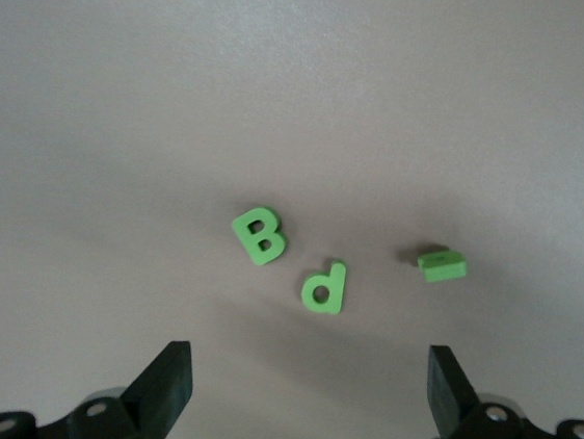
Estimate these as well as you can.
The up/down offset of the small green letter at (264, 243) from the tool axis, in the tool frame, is 3.6 centimeters up.
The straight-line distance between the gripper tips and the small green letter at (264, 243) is 9.4 centimeters.
